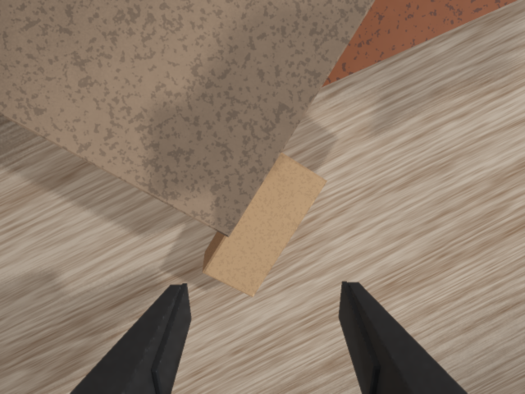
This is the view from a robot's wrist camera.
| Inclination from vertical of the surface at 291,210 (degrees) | 90 |
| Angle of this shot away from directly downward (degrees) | 15 |
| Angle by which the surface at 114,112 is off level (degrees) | 0 |
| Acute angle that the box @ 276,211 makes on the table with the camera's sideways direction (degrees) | 58 |
